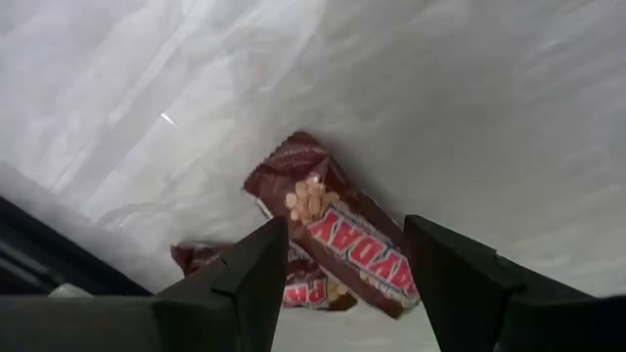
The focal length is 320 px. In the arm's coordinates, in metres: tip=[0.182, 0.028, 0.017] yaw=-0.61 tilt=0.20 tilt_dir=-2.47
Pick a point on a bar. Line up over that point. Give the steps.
Bar: pixel (337, 235)
Going straight down, the gripper lands at: (344, 225)
Error right in the image ≈ -0.002 m
Error up in the image ≈ -0.004 m
Image right, in the arm's axes = (cos(yaw), sin(yaw)) = (cos(-0.61), sin(-0.61)) = (0.820, -0.573)
Image up, in the arm's axes = (-sin(yaw), cos(yaw)) = (0.573, 0.820)
Move = error right × image right + error up × image up = -0.002 × (0.820, -0.573) + (-0.004) × (0.573, 0.820) = (-0.004, -0.002) m
Goal = tip + move = (0.182, 0.028) + (-0.004, -0.002) = (0.178, 0.026) m
Distance to move = √((-0.004)² + (-0.002)²) = 0.004 m
Already lined up (within 0.02 m)? 0.004 < 0.02, so yes
